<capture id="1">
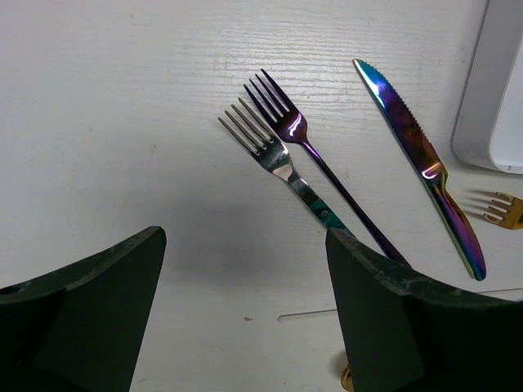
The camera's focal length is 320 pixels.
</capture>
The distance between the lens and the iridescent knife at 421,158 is 25 centimetres.
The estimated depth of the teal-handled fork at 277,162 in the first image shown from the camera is 25 centimetres.
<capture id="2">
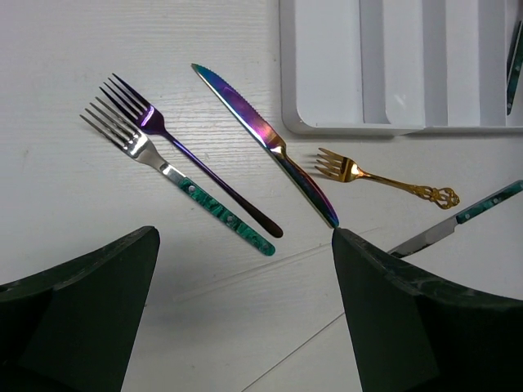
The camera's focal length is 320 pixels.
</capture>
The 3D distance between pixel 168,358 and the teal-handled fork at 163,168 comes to 18 centimetres.
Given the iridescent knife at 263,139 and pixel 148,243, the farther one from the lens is the iridescent knife at 263,139.
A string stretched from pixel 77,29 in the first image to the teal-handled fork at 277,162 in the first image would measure 17 centimetres.
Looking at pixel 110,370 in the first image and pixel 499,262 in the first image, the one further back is pixel 499,262 in the first image.
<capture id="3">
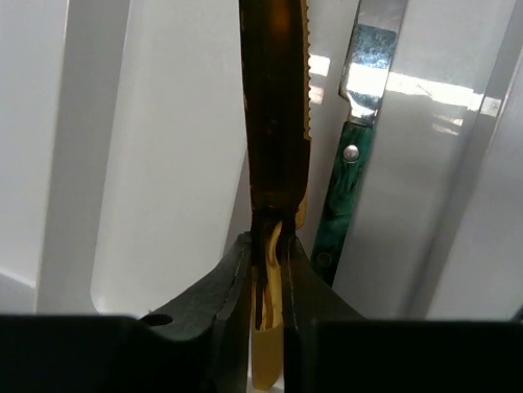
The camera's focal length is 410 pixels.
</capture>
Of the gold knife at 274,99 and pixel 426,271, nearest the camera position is the gold knife at 274,99.
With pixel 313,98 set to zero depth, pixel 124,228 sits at 4 centimetres.
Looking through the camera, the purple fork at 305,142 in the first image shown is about 25 centimetres away.
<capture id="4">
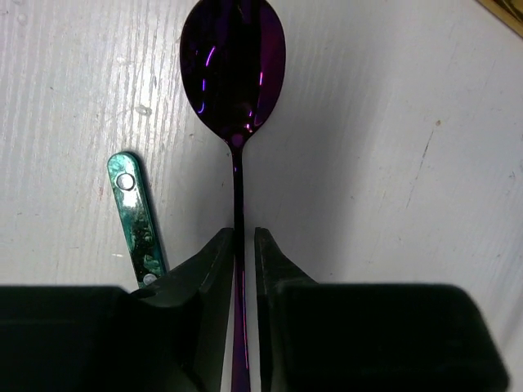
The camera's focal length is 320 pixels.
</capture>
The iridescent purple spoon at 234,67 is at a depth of 12 centimetres.
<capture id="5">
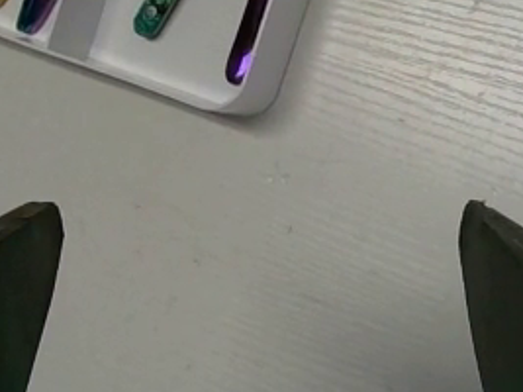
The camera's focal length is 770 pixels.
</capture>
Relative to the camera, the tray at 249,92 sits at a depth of 32 centimetres.
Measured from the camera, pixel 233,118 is 35 centimetres away.
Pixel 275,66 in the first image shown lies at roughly 24 centimetres from the camera.
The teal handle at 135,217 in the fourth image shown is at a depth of 14 centimetres.
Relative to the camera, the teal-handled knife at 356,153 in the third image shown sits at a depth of 16 centimetres.
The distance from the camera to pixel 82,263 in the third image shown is 22 centimetres.
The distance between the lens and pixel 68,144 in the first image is 25 centimetres.
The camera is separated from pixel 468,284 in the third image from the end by 16 centimetres.
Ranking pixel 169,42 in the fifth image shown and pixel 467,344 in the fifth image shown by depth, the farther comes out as pixel 169,42 in the fifth image shown.
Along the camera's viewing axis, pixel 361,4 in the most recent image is 33 centimetres out.
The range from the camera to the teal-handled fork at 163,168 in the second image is 30 centimetres.
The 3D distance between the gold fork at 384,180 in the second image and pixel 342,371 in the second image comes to 22 centimetres.
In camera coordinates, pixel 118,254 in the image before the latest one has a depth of 15 centimetres.
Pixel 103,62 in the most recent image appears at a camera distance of 37 centimetres.
